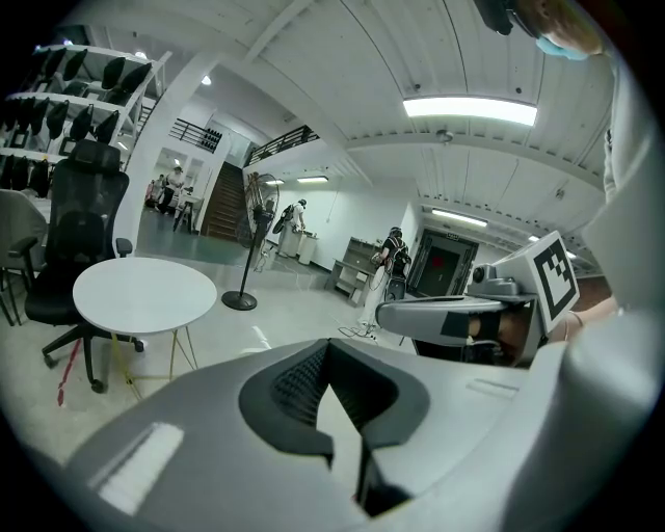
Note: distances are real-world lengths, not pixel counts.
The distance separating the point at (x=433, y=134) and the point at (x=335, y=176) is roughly 3.1 metres.
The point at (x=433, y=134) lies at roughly 1.5 metres from the camera.
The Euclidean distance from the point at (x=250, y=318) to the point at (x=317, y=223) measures 3.4 metres.
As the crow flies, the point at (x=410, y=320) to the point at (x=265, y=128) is 8.2 metres.
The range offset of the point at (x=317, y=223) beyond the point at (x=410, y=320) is 4.3 metres.
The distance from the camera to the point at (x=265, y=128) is 5.1 metres.
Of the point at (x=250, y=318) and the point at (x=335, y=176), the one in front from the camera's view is the point at (x=250, y=318).
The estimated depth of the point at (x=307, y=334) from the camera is 1.6 metres.
